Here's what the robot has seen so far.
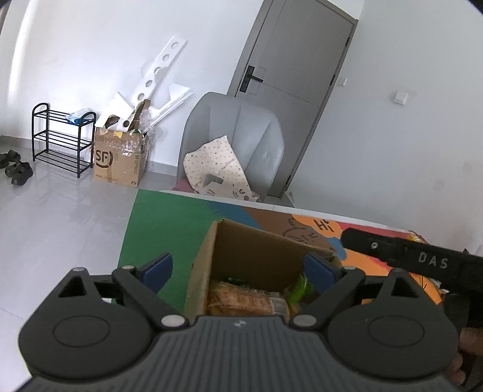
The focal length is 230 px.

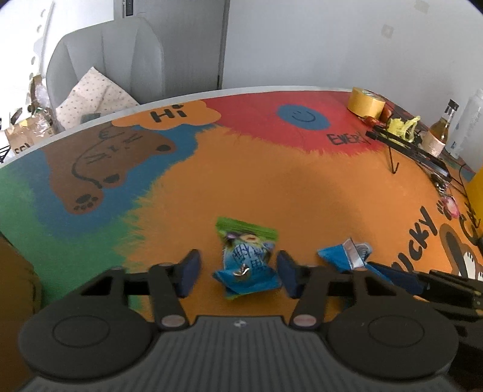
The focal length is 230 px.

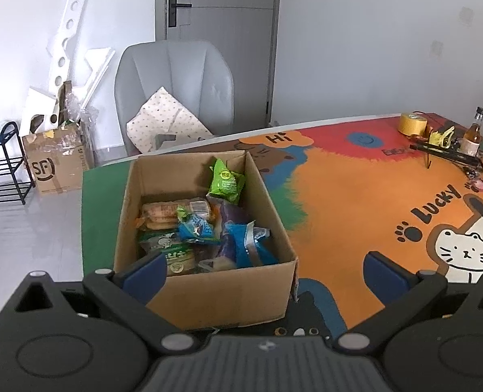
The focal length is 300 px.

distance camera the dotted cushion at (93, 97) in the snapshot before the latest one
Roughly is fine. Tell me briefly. About 2 ft.
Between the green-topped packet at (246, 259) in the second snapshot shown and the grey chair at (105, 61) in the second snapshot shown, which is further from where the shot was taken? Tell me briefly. That's the grey chair.
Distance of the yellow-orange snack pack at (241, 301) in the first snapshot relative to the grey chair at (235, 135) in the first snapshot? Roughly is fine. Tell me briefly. Somewhere around 3 ft.
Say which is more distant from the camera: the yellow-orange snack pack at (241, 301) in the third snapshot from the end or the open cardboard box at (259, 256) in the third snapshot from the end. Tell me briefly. My answer is the open cardboard box.
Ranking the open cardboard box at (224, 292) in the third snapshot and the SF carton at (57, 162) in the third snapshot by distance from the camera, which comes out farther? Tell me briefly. The SF carton is farther.
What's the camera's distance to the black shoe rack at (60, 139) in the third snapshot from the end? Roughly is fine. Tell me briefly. Looks like 5 ft.
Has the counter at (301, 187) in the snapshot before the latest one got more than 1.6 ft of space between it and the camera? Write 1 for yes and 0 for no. 0
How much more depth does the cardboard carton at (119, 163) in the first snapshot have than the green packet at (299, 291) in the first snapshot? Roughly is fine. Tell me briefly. 4 ft more distance.
